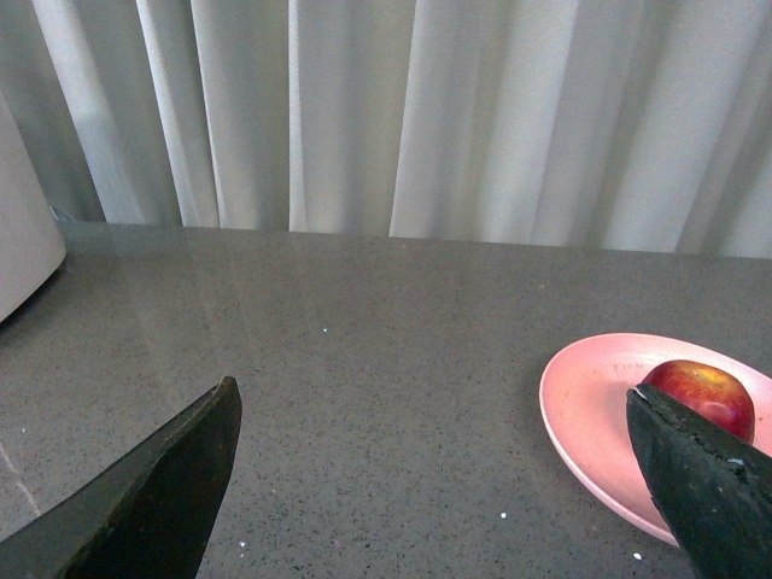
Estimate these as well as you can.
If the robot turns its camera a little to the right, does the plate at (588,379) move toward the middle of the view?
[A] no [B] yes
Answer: [B] yes
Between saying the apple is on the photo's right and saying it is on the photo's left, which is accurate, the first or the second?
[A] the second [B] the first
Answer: [B] the first
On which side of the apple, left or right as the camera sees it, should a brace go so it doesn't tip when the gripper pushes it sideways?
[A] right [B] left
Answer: [A] right
